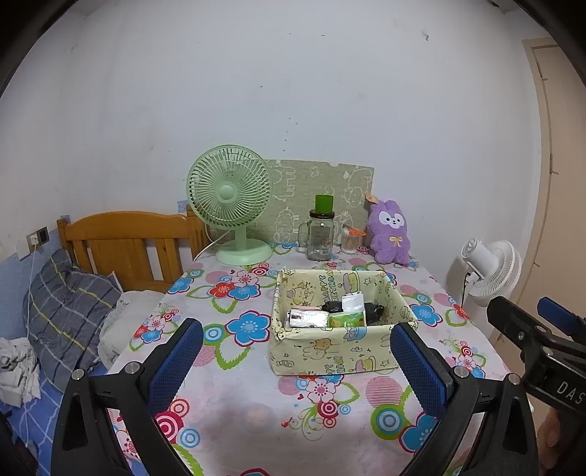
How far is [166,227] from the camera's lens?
72.3 centimetres

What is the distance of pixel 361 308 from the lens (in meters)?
0.338

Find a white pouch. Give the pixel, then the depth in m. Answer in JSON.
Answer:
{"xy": [352, 302], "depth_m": 0.341}

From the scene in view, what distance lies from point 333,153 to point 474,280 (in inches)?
28.67

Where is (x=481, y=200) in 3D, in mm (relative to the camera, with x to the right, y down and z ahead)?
(818, -245, 714)

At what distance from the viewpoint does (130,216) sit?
701 mm

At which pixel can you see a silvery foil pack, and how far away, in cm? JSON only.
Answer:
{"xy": [306, 318], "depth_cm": 28.6}

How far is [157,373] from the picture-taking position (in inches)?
2.47

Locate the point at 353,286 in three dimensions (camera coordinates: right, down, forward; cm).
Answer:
(10.7, 5.6, 39.9)

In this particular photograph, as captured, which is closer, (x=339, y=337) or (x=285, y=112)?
(x=339, y=337)

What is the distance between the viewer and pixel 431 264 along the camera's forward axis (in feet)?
2.733

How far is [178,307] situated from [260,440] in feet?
1.057

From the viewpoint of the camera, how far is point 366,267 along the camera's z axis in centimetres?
63.2

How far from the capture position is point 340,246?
0.745 m

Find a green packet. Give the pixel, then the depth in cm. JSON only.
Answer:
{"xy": [346, 319], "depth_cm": 30.8}

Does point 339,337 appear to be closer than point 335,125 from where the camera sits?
Yes

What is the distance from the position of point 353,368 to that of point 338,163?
2.019 ft

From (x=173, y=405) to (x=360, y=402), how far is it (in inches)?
10.02

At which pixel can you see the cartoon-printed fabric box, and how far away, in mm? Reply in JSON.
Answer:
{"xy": [329, 351], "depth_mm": 268}

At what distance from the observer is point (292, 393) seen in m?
0.268

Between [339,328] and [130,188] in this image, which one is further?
[130,188]

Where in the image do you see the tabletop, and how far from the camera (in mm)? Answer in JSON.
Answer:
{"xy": [256, 413], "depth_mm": 234}
